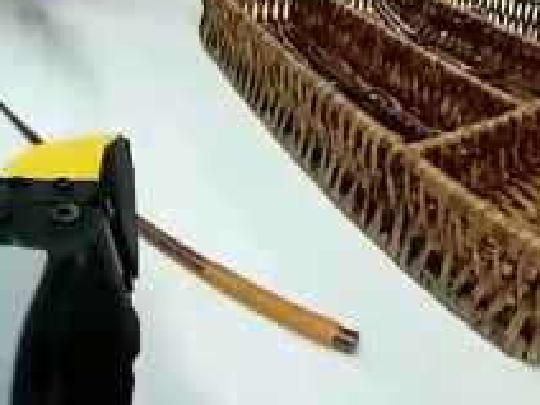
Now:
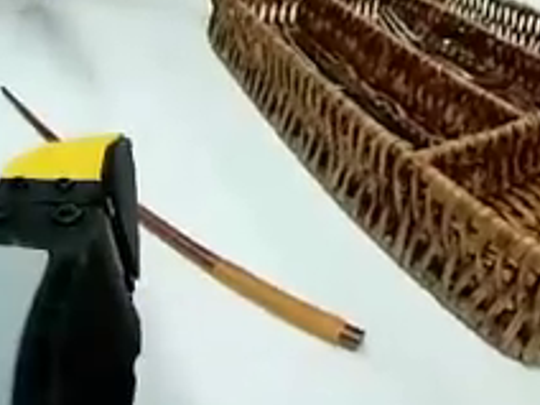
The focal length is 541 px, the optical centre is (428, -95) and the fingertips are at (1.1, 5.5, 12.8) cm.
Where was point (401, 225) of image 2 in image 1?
[396, 221]
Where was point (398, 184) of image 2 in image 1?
[391, 179]
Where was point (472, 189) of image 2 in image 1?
[469, 182]
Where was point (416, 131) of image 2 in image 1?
[412, 123]
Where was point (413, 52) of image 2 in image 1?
[407, 44]
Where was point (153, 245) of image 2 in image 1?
[145, 247]
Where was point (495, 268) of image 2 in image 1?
[494, 263]
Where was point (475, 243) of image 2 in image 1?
[471, 237]
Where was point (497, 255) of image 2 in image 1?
[496, 249]
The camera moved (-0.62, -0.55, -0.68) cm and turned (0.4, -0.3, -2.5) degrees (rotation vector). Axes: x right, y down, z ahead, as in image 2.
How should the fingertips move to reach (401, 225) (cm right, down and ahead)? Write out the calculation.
Same point in image 1: (396, 221)
Lens distortion: too large to triangulate
Depth ≈ 19.1 cm
Right of the camera ≈ -1.1 cm
Down from the camera ≈ 13.0 cm
Offset = (right, down, depth) - fingertips = (-1.1, 13.0, 19.1) - (1.1, 5.5, 12.8) = (-2.2, 7.5, 6.3) cm
Between the fingers? no
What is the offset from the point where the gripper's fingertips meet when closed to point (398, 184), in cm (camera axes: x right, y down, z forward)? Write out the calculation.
Same point in image 1: (391, 179)
Lens distortion: too large to triangulate
Depth ≈ 19.3 cm
Right of the camera ≈ -1.2 cm
Down from the camera ≈ 11.0 cm
Offset = (right, down, depth) - fingertips = (-1.2, 11.0, 19.3) - (1.1, 5.5, 12.8) = (-2.3, 5.5, 6.5) cm
Between the fingers? no
